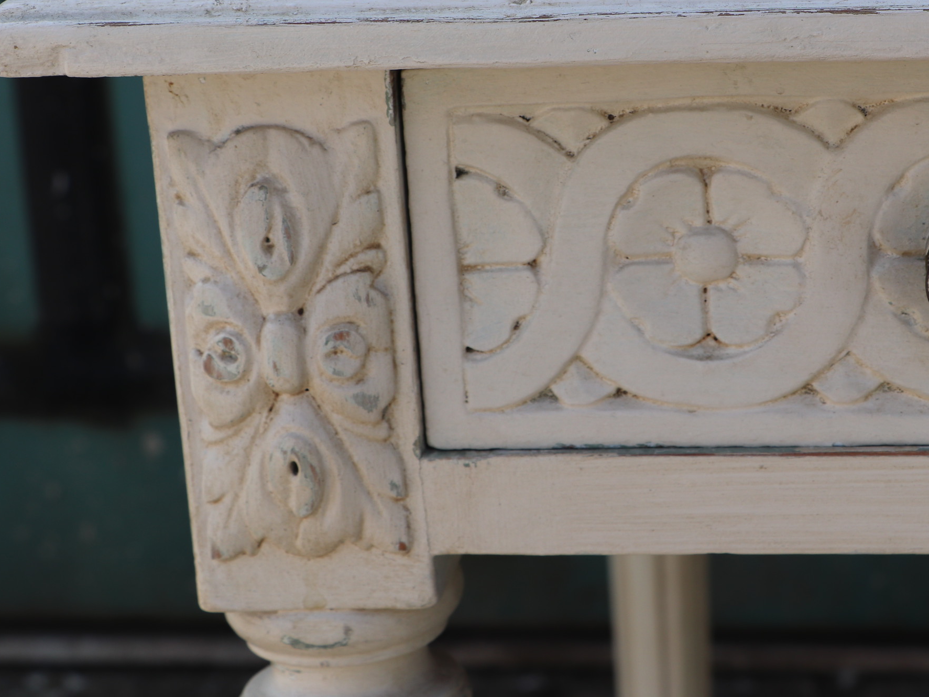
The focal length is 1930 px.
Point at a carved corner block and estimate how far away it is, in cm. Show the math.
Location: (290, 339)
Endpoints: (262, 77), (323, 610)
Apparent size = sqrt((323 - 262)**2 + (610 - 77)**2) = 536 px
Actual size ~ 12.7 cm
Distance = focal length * actual size / apparent size = 1930 * 12.7 / 536 = 45.7 cm
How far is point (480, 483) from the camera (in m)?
0.473
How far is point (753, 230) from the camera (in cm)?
45.9
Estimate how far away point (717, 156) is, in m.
0.454
